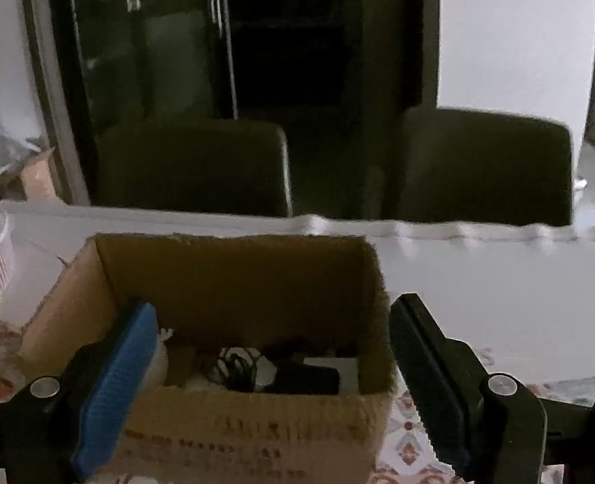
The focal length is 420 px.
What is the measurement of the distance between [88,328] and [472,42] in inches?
51.68

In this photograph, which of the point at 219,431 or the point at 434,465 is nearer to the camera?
the point at 219,431

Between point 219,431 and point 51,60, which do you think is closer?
point 219,431

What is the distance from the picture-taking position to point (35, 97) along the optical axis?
1440mm

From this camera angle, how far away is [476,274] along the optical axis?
0.499 metres

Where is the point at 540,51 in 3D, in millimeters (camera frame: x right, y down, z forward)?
(821, -599, 1117)

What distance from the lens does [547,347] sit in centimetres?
38.9

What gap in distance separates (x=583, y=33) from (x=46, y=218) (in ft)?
5.303

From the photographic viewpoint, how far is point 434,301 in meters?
0.467

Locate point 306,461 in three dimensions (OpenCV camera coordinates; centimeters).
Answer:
(0.7, 14.1, 24.2)

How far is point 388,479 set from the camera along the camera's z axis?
29.5 centimetres

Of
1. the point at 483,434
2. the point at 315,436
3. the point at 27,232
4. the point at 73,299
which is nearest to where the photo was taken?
the point at 483,434

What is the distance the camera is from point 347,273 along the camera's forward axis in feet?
1.096

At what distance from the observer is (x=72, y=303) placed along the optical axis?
0.287 metres

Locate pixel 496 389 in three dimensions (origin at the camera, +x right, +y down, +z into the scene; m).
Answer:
(0.043, 0.033, 0.080)

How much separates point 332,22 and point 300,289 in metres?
1.321

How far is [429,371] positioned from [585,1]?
152.8 cm

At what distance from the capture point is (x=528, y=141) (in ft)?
2.253

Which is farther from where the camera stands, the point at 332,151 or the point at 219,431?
the point at 332,151

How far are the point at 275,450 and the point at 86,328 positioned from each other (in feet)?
0.592

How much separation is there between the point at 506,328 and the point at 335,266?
237 mm

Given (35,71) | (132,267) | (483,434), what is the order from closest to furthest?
1. (483,434)
2. (132,267)
3. (35,71)

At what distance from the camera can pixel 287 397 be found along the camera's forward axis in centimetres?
20.0
